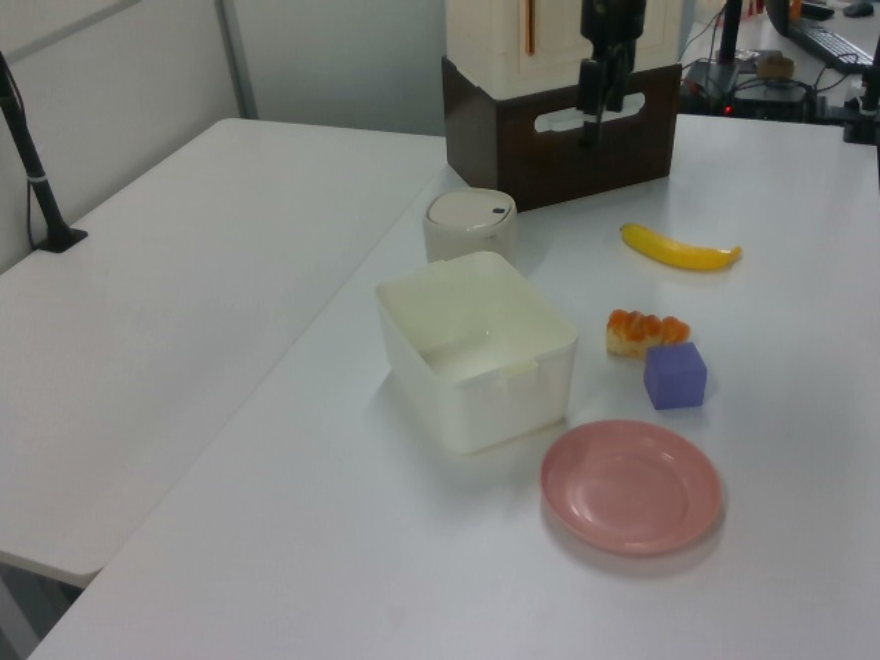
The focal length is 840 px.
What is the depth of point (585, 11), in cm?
98.0
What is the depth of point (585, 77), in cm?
98.0
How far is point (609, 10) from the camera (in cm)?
95.6
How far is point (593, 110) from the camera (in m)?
0.994
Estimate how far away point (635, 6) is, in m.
0.956
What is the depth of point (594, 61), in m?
0.977
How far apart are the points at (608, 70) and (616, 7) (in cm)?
7.5
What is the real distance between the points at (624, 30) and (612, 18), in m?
0.022
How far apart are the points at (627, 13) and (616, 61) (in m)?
0.062
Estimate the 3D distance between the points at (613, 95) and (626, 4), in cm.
15.7
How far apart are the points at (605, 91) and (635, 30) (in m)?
0.075
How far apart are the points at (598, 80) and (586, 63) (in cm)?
2.4
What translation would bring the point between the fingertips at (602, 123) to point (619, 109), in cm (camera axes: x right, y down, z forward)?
2.7, -2.4, 2.6
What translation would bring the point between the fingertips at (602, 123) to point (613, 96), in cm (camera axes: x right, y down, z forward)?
1.8, -3.9, 2.0
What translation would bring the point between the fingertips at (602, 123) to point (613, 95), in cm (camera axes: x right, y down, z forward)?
1.8, -4.1, 1.8
